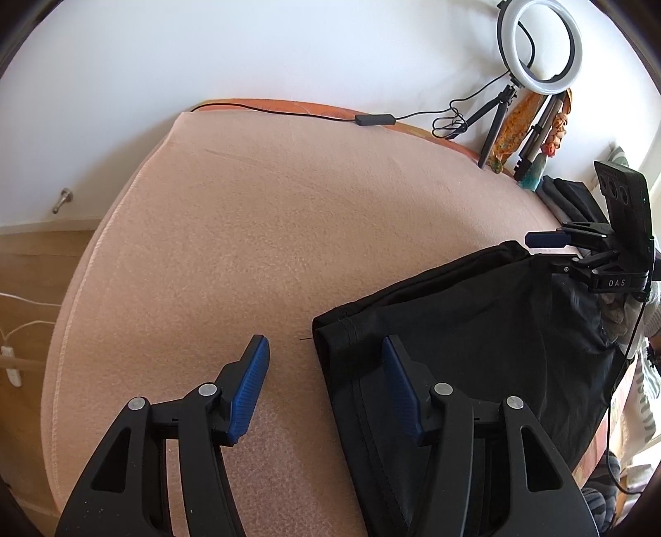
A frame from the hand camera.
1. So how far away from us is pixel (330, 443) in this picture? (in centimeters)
10.6 centimeters
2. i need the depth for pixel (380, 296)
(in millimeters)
151 millimeters
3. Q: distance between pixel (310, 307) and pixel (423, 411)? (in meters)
0.095 meters
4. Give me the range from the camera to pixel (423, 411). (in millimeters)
67 millimeters
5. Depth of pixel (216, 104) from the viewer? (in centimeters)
32.4 centimeters
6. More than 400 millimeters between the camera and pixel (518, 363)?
No
